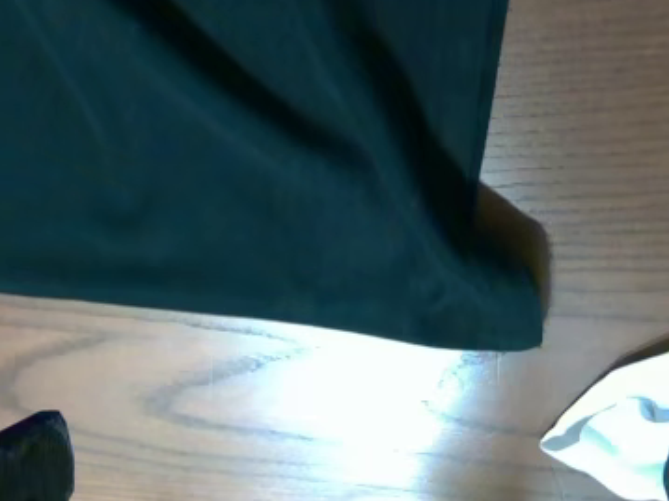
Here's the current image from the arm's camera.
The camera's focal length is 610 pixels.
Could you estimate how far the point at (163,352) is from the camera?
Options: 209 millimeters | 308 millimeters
308 millimeters
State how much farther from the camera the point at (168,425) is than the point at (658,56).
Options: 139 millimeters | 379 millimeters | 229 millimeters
139 millimeters
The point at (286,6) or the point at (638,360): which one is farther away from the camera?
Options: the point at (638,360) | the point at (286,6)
the point at (638,360)
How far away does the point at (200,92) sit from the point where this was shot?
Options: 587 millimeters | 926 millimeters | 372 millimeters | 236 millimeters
236 millimeters
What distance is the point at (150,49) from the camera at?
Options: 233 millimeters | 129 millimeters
233 millimeters
